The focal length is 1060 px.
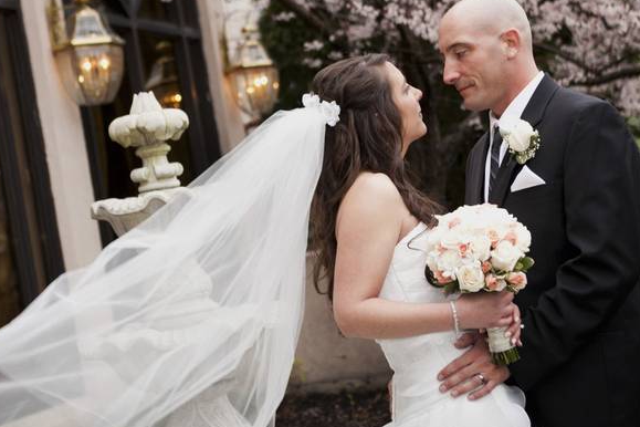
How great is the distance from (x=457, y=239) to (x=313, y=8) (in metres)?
6.71

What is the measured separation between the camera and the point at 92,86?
291 inches

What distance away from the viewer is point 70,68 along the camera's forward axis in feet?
24.3

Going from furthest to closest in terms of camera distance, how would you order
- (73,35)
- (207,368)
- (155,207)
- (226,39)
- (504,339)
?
1. (226,39)
2. (73,35)
3. (155,207)
4. (207,368)
5. (504,339)

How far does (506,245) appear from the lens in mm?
2771

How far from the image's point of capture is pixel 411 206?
10.3 ft

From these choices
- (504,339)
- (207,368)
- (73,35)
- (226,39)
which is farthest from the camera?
(226,39)

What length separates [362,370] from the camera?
9.16m

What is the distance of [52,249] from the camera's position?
7394mm

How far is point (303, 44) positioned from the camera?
10373mm

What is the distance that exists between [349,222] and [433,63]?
5655 mm

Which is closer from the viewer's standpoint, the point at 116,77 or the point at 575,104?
the point at 575,104

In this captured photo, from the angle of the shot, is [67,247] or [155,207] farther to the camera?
[67,247]

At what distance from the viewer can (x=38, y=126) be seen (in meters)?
7.45

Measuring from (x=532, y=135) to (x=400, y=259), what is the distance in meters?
0.51

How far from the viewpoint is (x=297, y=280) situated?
347cm

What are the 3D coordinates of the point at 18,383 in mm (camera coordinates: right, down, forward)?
(-919, 517, 3185)

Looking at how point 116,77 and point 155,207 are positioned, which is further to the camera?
point 116,77

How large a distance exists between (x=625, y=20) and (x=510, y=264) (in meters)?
5.44

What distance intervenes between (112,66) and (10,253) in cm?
149

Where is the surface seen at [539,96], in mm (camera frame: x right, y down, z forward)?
(659, -350, 3190)

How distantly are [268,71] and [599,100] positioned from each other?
23.2ft

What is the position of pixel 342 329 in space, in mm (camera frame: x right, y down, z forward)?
(65, 339, 3094)
